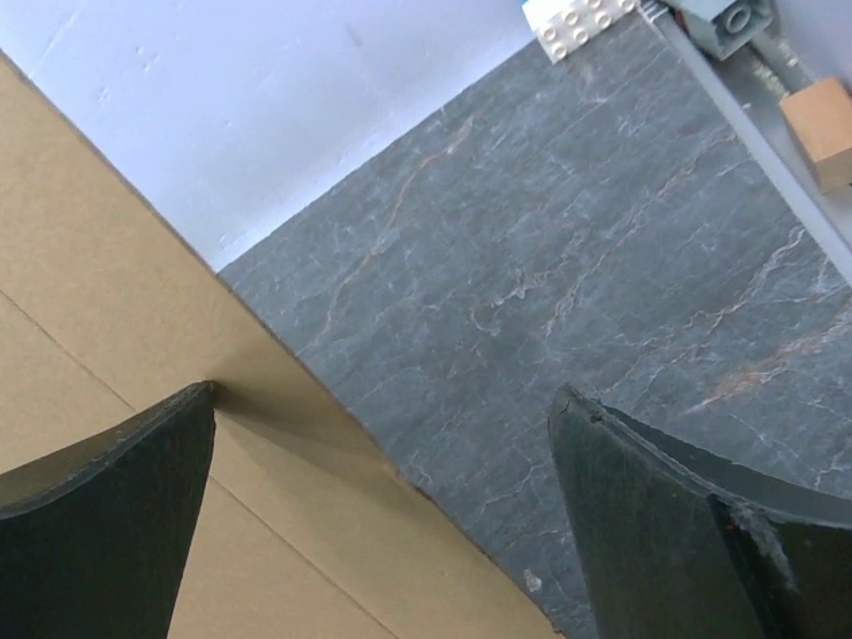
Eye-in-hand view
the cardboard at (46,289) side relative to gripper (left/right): Left
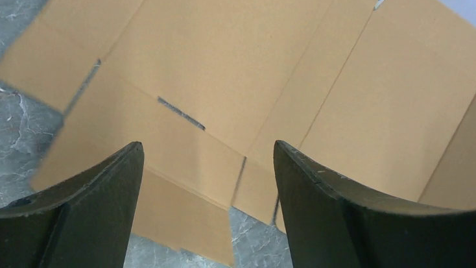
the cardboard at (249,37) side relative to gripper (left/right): Right
